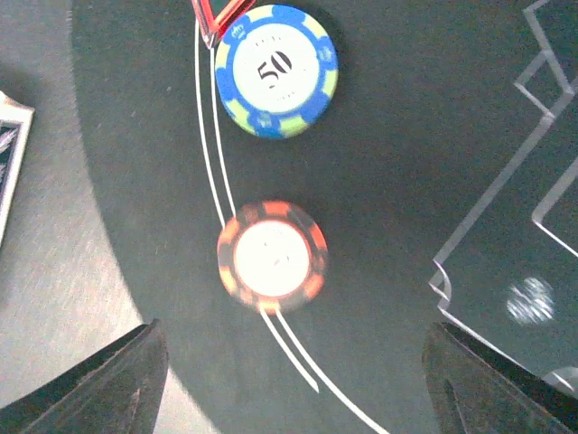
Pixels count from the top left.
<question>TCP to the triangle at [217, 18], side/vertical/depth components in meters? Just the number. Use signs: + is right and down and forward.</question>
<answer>[-0.027, -0.081, 0.066]</answer>
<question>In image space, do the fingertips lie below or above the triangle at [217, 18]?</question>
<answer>below</answer>
